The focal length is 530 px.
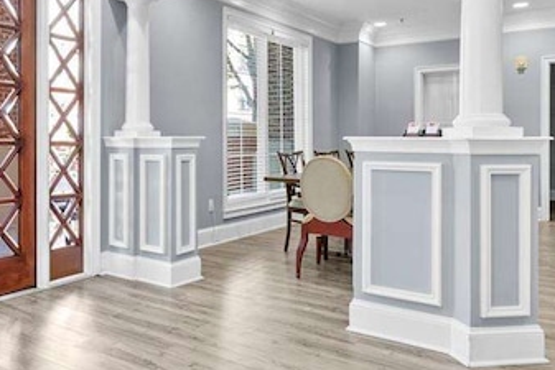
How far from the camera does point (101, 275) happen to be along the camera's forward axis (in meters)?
4.14

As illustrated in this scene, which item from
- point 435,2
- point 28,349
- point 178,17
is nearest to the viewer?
point 28,349

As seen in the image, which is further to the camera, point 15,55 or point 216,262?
point 216,262

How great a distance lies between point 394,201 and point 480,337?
0.79 m

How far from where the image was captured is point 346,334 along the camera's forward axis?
309 centimetres

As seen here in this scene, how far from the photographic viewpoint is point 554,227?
7302 mm

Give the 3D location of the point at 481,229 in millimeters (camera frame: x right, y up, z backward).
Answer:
(975, -219, -2795)

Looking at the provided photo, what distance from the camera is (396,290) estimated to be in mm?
3059

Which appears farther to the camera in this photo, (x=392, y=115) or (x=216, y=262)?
(x=392, y=115)

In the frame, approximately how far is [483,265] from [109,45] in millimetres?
3094

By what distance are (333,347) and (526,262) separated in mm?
1041

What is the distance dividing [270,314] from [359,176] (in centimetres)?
103

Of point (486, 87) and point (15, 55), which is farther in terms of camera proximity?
point (15, 55)

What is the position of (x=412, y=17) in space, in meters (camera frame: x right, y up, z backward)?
(1.77, 2.27, -7.59)

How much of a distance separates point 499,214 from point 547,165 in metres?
5.61

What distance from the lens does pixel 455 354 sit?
285cm

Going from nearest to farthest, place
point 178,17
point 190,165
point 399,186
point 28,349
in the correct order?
point 28,349 < point 399,186 < point 190,165 < point 178,17

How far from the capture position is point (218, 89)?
5.68 metres

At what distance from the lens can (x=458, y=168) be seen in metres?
2.85

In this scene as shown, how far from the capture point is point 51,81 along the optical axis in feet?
12.2

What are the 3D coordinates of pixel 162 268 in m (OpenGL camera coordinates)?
(-0.90, -0.65, -3.99)

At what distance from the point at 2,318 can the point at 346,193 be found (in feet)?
8.09

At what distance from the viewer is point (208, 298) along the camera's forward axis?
370cm
